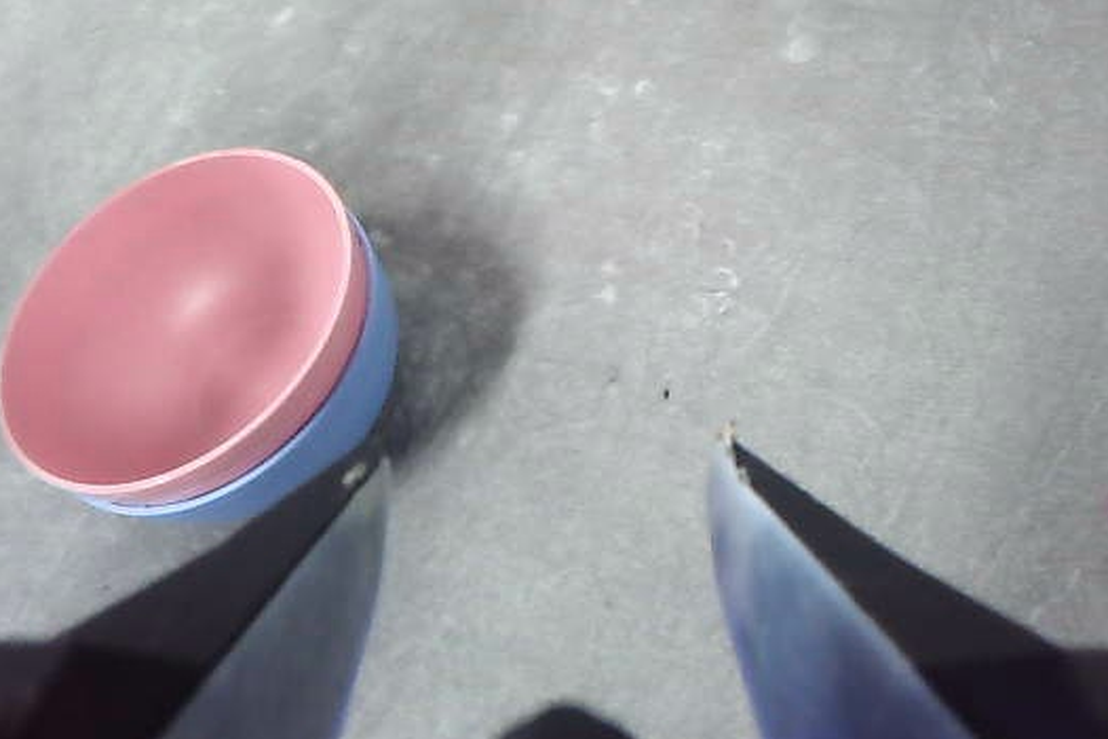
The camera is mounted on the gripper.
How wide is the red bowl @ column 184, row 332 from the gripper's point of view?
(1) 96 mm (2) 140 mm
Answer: 2
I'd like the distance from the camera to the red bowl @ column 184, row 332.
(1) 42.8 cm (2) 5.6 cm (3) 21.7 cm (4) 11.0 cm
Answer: 1
